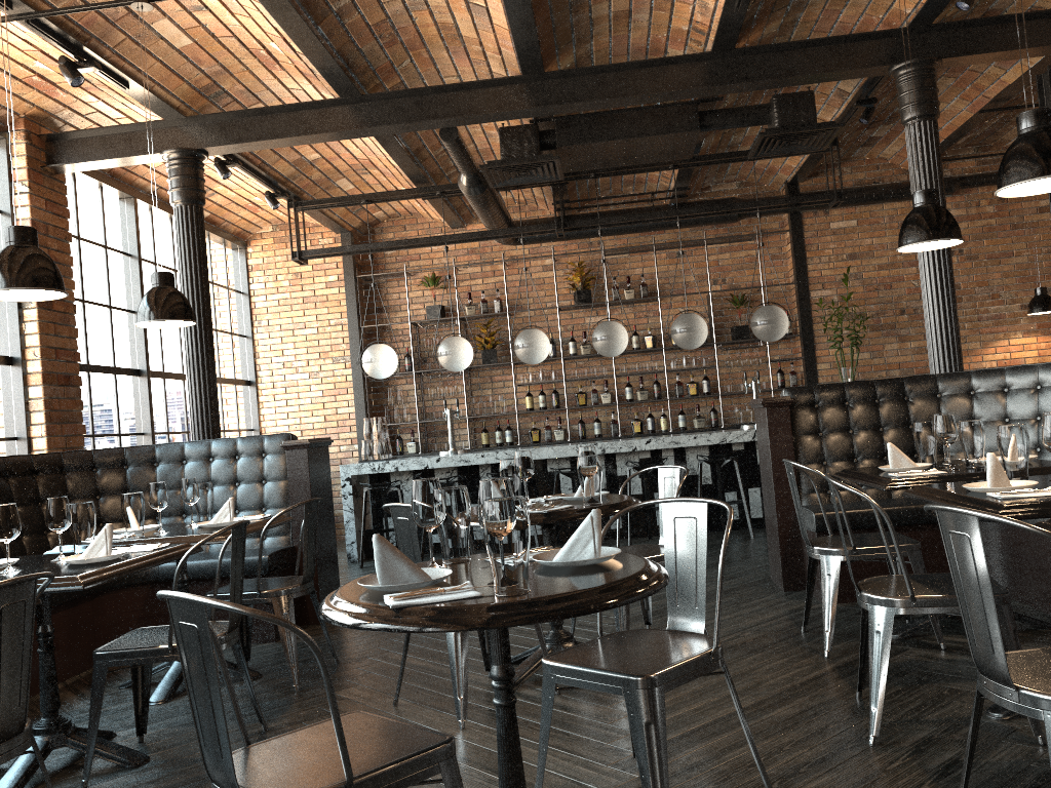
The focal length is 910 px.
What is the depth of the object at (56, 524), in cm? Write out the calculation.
Edge pixels: (59, 496), (59, 561)
Actual size: about 25.5 cm
Apparent size = 561 - 496 = 65 px
Distance from the camera = focal length * actual size / apparent size = 910 * 25.5 / 65 = 357.0 cm
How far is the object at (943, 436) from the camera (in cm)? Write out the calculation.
Edge pixels: (944, 414), (944, 465)
Actual size: about 24.0 cm
Apparent size = 465 - 414 = 51 px
Distance from the camera = focal length * actual size / apparent size = 910 * 24.0 / 51 = 428.2 cm
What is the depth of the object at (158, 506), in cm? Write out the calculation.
Edge pixels: (158, 481), (161, 536)
Actual size: about 26.5 cm
Apparent size = sqrt((161 - 158)^2 + (536 - 481)^2) = 55 px
Distance from the camera = focal length * actual size / apparent size = 910 * 26.5 / 55 = 438.5 cm
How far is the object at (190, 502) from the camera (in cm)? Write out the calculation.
Edge pixels: (193, 478), (191, 530)
Actual size: about 26.4 cm
Apparent size = sqrt((193 - 191)^2 + (530 - 478)^2) = 52 px
Distance from the camera = focal length * actual size / apparent size = 910 * 26.4 / 52 = 462.0 cm
